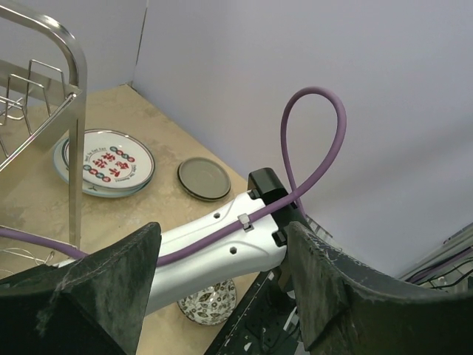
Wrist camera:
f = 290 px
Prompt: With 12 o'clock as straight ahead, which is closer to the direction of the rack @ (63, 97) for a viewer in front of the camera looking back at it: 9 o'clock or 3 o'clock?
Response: 3 o'clock

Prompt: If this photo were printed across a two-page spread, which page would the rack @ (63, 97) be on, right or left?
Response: left

